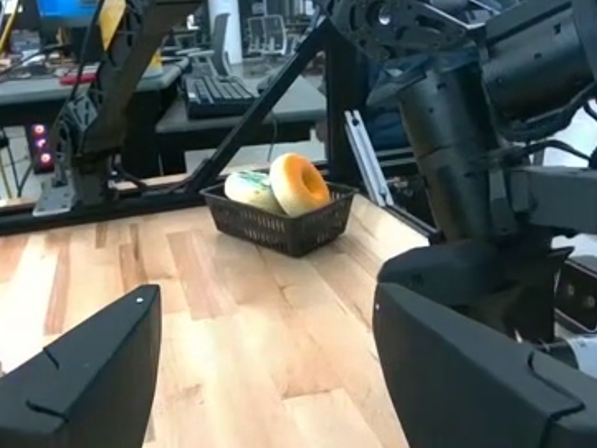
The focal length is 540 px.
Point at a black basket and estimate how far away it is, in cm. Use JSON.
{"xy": [291, 235], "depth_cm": 55.6}
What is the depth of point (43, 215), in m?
0.72
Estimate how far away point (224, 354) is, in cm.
41.4
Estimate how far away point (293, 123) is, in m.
1.02
